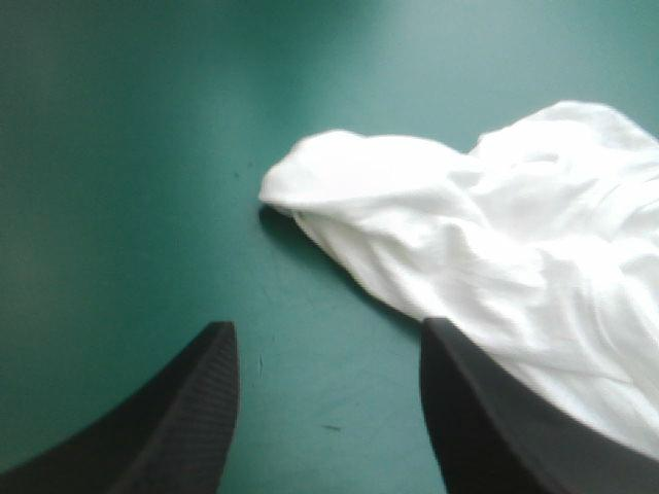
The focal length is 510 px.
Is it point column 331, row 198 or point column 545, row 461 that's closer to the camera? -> Point column 545, row 461.
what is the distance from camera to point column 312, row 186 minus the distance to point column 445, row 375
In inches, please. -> 7.9 in.
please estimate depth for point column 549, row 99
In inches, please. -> 16.4 in.
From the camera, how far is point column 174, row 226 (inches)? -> 12.5 in.
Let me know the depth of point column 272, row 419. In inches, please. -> 10.1 in.
